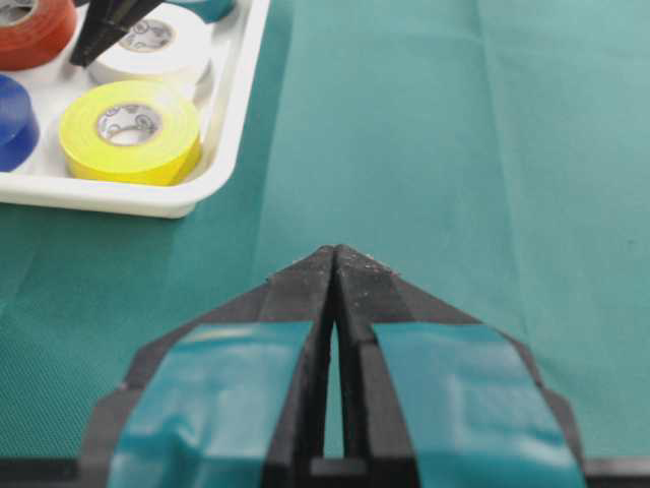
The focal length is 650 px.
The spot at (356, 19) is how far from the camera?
429 millimetres
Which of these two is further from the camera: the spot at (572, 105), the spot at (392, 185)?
the spot at (572, 105)
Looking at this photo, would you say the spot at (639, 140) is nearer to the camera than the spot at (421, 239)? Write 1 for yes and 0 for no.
0
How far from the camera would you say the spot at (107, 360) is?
263 millimetres
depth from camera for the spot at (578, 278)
310 millimetres
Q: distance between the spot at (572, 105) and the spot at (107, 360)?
304 millimetres
